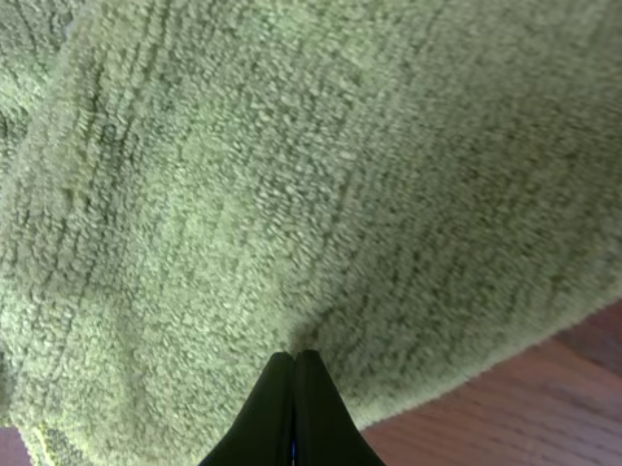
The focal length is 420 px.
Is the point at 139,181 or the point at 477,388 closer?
the point at 139,181

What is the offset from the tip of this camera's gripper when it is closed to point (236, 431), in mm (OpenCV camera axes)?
(-7, -5, -32)

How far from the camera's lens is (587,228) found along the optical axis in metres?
0.103

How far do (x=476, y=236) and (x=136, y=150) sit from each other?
86 mm

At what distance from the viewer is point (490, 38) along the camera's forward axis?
9.7 centimetres

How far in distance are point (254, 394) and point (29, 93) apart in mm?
96

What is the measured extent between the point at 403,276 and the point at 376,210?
0.018 meters

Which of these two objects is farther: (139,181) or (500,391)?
(500,391)

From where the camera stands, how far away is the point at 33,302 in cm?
10.5

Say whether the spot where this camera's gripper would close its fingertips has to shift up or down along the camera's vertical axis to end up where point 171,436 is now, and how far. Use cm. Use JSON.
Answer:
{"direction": "down", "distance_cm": 2.3}

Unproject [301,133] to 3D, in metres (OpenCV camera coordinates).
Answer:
(-0.002, -0.023, 0.099)

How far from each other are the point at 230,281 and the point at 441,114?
0.065 meters

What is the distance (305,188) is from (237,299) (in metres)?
0.033

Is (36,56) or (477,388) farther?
(477,388)

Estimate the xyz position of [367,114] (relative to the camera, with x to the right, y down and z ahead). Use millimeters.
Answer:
(13, -28, 99)

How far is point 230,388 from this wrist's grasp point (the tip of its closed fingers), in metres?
0.026

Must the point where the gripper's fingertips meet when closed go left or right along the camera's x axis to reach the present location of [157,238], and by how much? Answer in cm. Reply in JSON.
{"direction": "left", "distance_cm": 3.5}

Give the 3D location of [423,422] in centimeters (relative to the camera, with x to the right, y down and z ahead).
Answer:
(3.5, 6.0, 13.4)

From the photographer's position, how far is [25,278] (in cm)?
10.4

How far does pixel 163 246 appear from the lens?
4.17 inches

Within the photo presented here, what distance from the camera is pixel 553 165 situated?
100 millimetres

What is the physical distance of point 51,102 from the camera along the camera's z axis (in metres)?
0.100

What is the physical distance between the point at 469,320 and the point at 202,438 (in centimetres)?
7.9

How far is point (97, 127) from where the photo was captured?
9.9 centimetres

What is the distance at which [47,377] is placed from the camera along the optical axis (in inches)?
4.36
